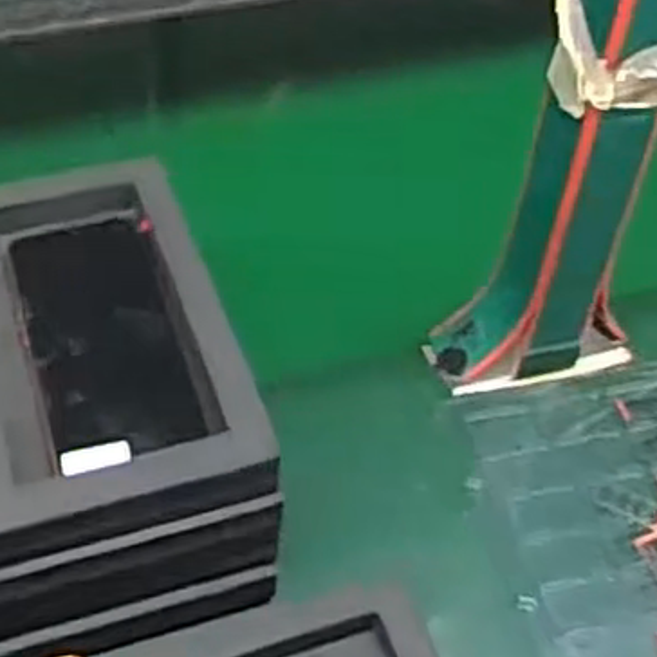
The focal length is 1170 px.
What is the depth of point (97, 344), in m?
0.596
